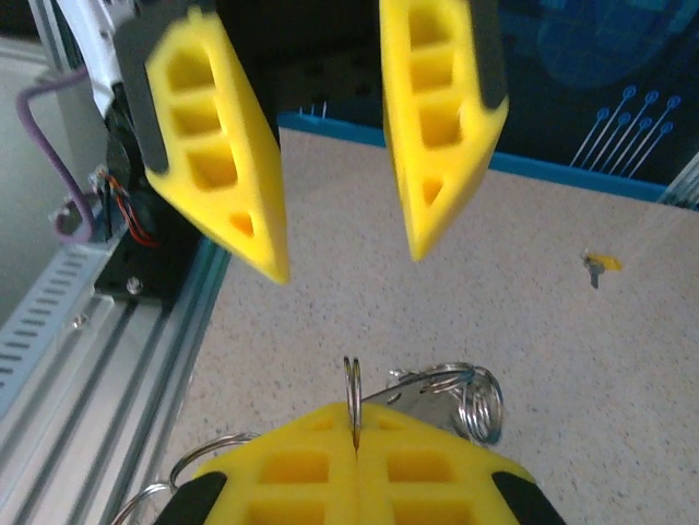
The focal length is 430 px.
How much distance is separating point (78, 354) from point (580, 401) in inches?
17.13

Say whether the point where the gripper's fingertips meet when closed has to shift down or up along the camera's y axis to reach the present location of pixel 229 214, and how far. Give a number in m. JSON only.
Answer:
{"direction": "up", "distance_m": 0.047}

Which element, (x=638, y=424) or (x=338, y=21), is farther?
(x=638, y=424)

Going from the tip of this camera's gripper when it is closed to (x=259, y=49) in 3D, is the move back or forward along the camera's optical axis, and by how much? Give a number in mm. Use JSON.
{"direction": "forward", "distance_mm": 41}

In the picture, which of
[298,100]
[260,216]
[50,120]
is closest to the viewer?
[260,216]

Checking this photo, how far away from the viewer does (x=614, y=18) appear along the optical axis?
57.2 cm

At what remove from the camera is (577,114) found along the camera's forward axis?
2.198 feet

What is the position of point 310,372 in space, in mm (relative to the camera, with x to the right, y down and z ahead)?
(-34, 89, 362)

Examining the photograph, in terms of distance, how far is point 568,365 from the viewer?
42.0cm

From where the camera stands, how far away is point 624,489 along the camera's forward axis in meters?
0.34

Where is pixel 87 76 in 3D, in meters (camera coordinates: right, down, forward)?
(-0.211, -0.153, 0.340)

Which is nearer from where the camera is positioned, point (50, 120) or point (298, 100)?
point (298, 100)

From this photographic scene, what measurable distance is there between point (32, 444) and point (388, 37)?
1.114ft

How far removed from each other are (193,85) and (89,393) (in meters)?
0.29

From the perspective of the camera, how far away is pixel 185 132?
0.10 metres

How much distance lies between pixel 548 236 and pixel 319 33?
20.06 inches

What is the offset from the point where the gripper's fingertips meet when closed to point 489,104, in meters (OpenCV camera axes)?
(0.030, -0.071, 0.003)

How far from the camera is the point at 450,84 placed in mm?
102

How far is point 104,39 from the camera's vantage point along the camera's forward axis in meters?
0.31

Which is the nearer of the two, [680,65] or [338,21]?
[338,21]

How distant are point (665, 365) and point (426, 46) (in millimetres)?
488

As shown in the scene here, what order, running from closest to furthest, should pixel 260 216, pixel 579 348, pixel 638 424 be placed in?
1. pixel 260 216
2. pixel 638 424
3. pixel 579 348

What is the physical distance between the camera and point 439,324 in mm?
425

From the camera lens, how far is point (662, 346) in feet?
1.52

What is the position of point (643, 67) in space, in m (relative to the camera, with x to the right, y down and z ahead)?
(0.426, -0.290, 0.615)

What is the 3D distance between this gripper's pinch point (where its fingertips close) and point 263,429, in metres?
0.25

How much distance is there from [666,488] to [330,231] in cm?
38.7
